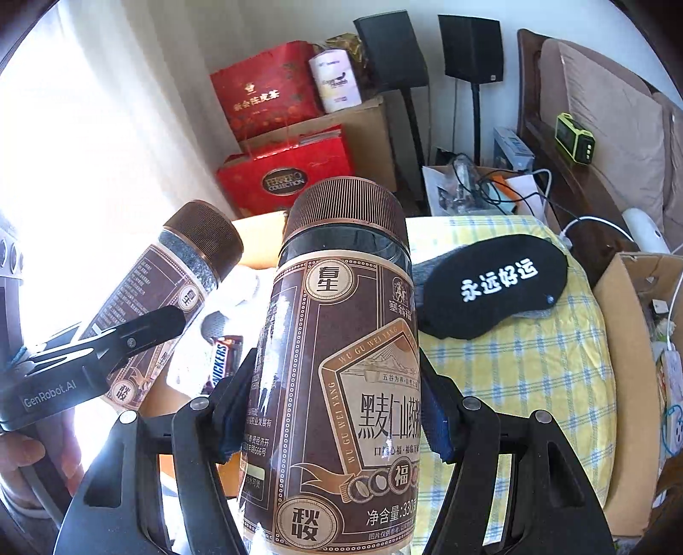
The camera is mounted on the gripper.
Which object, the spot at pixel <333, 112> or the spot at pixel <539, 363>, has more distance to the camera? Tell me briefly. Probably the spot at pixel <333, 112>.
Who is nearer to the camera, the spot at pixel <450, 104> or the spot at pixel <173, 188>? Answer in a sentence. That would be the spot at pixel <173, 188>.
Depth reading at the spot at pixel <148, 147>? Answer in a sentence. I'd say 32.2cm.
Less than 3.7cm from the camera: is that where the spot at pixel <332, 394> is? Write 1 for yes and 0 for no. 0
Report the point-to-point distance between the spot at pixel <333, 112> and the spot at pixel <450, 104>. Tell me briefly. Estimated: 47.8cm.
